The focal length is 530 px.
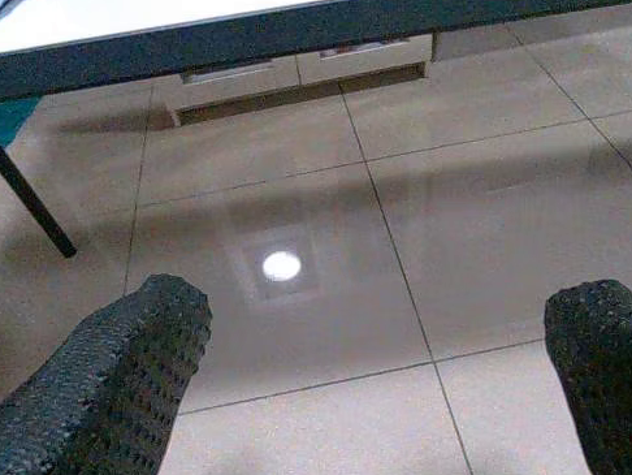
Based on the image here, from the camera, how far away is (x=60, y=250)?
3.810ft

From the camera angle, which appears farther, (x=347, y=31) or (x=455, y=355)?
(x=455, y=355)

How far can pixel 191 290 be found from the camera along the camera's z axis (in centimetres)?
9.7

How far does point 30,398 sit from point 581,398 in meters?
0.08

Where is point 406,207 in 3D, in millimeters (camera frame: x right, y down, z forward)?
(199, -64, 1139)

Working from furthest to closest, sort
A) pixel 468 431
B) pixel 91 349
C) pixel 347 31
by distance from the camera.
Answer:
pixel 468 431
pixel 347 31
pixel 91 349

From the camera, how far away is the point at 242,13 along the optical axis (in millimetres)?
194

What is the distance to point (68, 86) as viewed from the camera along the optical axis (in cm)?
20.3

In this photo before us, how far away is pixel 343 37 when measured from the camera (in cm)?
19.7

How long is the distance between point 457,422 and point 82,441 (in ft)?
2.74

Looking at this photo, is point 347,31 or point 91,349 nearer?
point 91,349

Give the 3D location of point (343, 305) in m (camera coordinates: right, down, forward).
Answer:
(0.054, 0.130, 0.992)

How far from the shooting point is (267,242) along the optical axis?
113.1 cm

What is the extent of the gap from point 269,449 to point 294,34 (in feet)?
2.49

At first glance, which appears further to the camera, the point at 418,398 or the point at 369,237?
the point at 369,237

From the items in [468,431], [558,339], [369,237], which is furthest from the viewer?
[369,237]

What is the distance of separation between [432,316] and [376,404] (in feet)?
0.64

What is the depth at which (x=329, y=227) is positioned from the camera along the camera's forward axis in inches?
44.70

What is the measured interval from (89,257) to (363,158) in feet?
2.19

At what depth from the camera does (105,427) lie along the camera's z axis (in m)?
0.07

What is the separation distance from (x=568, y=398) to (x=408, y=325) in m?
0.87

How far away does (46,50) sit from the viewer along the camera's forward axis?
19.5cm

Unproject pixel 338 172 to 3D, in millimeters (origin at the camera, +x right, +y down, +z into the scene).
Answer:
(55, -153, 1248)
